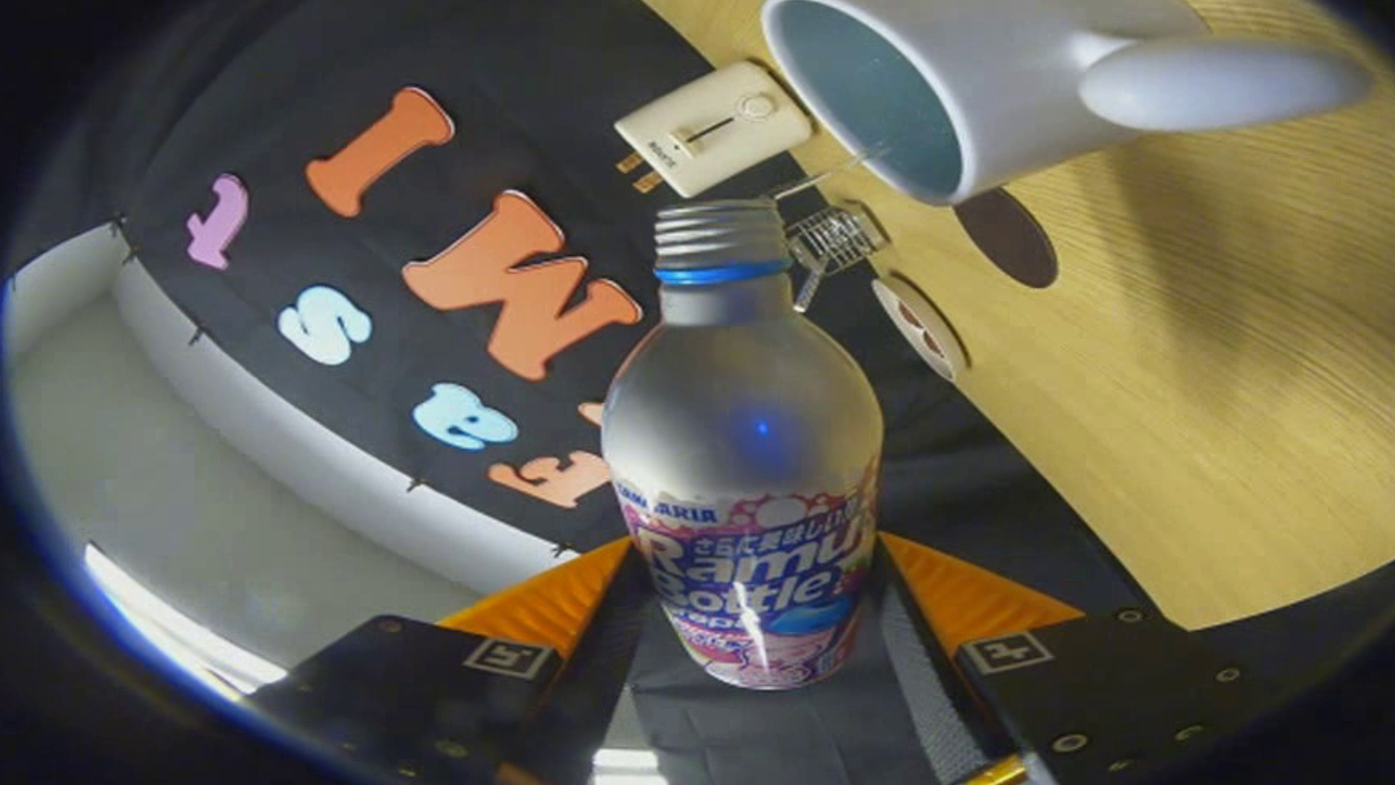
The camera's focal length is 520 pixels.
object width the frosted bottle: 6.1 cm.
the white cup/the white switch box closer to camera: The white cup.
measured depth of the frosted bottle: 9.9 cm.
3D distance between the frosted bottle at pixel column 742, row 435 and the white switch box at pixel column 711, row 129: 43.5 cm.
